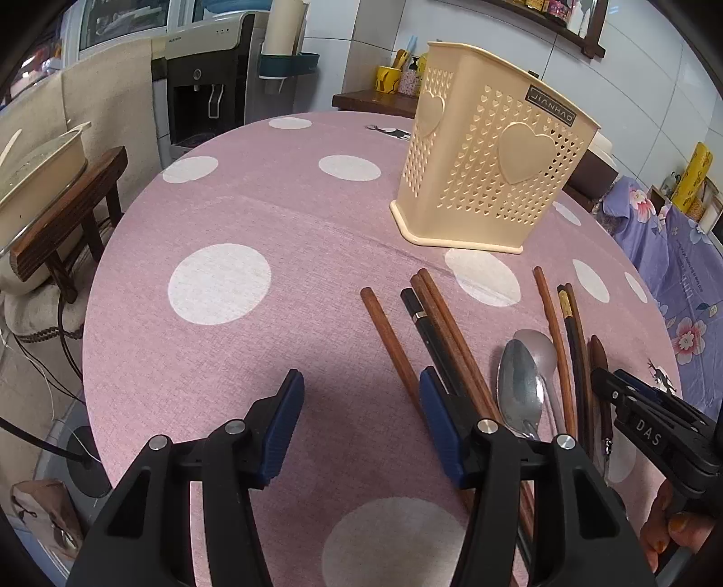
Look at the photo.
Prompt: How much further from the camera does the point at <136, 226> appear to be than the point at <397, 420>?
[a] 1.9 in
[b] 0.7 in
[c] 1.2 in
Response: [a]

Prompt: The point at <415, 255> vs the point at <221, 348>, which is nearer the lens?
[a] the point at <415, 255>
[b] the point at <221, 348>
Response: [b]

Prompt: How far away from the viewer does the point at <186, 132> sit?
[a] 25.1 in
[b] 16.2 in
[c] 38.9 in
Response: [a]

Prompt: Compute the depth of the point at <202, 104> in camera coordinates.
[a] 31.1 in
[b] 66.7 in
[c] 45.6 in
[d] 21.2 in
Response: [d]

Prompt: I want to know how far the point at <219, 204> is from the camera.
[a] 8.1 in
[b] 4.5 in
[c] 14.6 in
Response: [a]

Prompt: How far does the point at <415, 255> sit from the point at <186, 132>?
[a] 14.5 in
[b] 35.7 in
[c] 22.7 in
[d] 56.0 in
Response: [b]

